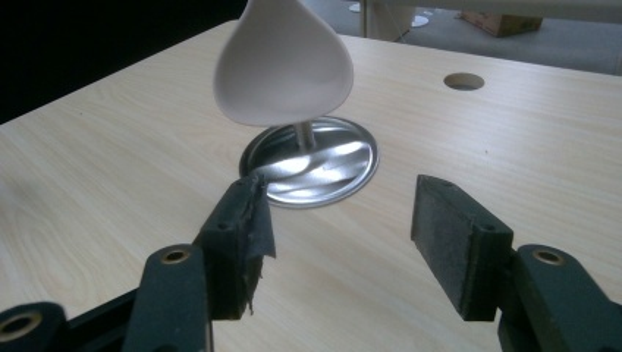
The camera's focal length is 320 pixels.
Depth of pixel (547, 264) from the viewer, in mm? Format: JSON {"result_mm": 62}
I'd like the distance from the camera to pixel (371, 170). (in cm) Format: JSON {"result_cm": 30.9}
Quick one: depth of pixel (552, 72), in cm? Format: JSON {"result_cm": 40.7}
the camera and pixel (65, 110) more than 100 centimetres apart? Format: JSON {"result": false}
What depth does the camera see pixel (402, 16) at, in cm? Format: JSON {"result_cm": 214.6}
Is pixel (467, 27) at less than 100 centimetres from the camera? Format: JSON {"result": false}
